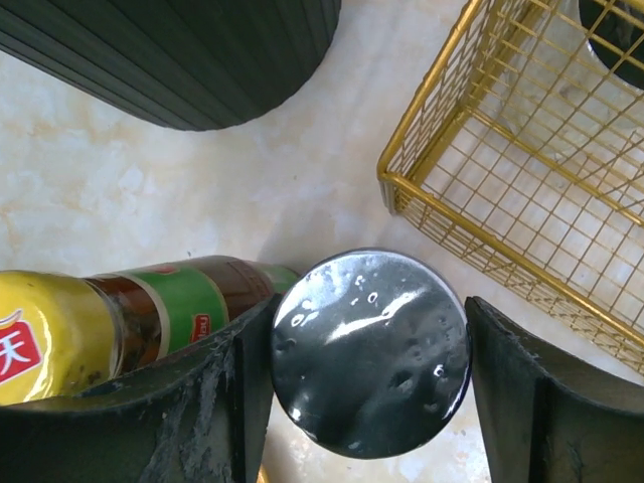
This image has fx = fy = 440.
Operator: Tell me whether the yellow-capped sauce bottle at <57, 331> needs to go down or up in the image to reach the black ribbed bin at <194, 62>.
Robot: up
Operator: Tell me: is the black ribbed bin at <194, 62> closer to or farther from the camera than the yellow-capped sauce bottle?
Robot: farther
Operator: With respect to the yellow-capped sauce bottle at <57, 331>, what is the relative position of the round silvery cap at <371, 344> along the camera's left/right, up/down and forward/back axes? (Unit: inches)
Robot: right: 2.3, then down: 0.4, then forward: 1.4
